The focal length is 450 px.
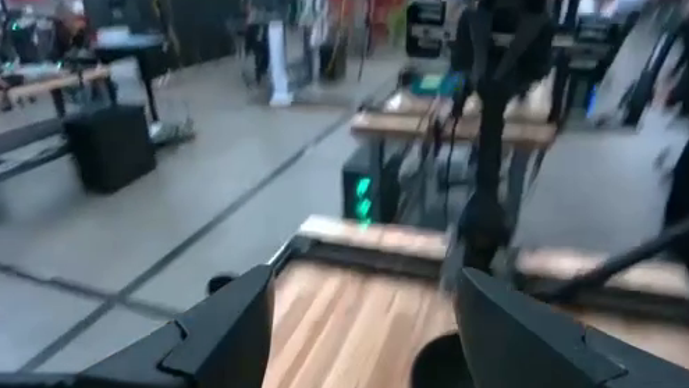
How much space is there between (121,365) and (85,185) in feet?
13.651

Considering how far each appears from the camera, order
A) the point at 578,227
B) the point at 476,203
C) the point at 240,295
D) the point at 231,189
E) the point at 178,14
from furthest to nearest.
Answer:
1. the point at 178,14
2. the point at 231,189
3. the point at 578,227
4. the point at 476,203
5. the point at 240,295

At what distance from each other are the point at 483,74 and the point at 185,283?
2.300 m

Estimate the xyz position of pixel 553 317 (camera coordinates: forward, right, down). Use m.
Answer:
(0.077, 0.036, 0.021)

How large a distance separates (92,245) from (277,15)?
4.046 m

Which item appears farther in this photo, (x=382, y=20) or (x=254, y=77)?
(x=254, y=77)

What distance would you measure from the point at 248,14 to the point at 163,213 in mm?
3628

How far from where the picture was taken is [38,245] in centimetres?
281.3

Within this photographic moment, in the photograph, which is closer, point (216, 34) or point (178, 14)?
point (178, 14)

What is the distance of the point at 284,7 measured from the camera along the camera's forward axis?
5.774m

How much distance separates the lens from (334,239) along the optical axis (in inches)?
38.96

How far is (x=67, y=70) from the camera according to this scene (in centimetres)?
340.4

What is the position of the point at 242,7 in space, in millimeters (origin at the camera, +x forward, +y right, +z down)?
(6053, -1362, -2486)

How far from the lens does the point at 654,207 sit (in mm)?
3080

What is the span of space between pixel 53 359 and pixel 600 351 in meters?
2.381

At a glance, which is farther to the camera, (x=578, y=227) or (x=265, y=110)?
(x=265, y=110)

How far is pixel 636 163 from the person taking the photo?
148.79 inches

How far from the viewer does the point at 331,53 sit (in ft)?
19.526

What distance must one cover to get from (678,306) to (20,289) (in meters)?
2.869

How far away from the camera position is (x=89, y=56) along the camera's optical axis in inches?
148.16

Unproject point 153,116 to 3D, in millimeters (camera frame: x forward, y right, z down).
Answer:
(4643, -1983, -808)

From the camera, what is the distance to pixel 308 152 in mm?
4347

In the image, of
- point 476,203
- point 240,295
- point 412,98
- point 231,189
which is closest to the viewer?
point 240,295
